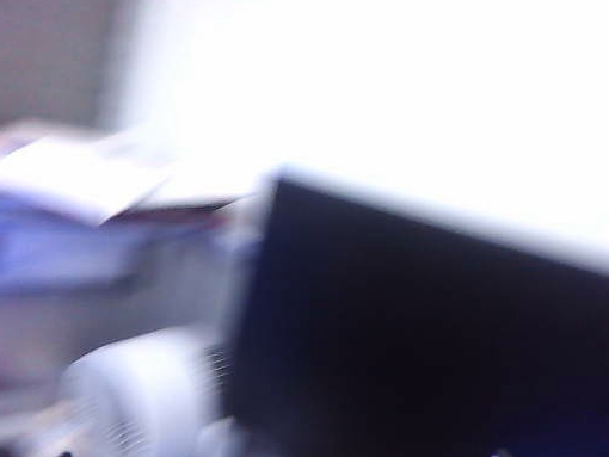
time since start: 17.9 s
Could you estimate how far the spot at pixel column 466, row 394 is from the camera? Report lengths in mm. Format: JSON
Answer: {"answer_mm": 455}
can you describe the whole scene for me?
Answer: the view is tilted and very blurry, with a large dark panel that looks like a monitor at the lower right. to its left there's a rounded white object with slatted vents, and above that some papers or similar flat things. the top of the picture is mostly washed out in bright white.
Can you tell how much farther the camera is from the spot at pixel column 462, row 10 than from the spot at pixel column 602, row 378? Report lengths in mm. Format: JSON
Answer: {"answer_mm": 186}
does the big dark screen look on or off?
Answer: it looks off, since it's almost completely black.
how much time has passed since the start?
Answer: 17.9 seconds
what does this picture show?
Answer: it's a blurry, overexposed shot of what looks like a black monitor beside a white vented object and some papers.
Given the monitor at column 460, row 363 and the spot at pixel column 414, row 38, return the one closer to the camera. Format: JSON
Answer: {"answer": "monitor at column 460, row 363"}
